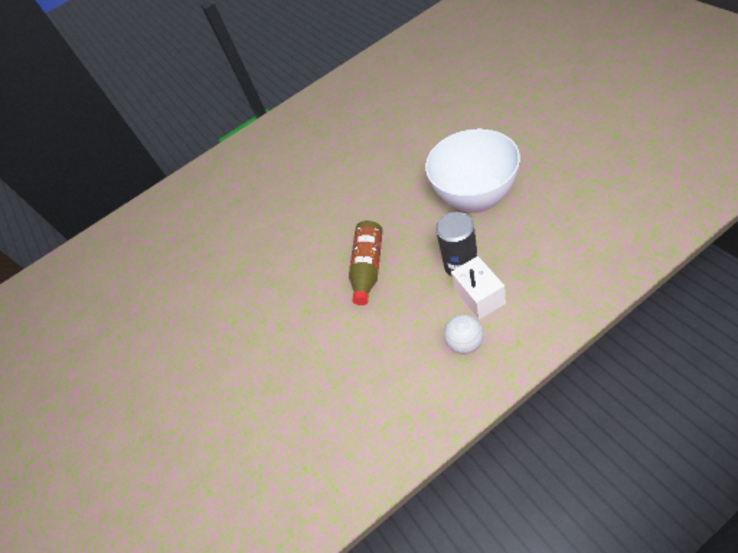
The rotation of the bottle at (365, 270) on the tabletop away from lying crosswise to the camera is 84°.
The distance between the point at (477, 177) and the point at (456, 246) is 272 millimetres.
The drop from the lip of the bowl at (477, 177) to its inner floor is 88 millimetres.
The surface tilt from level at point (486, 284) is 1°.
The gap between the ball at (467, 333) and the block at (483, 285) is 19 millimetres.
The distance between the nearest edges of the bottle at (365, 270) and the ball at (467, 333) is 160 millimetres.
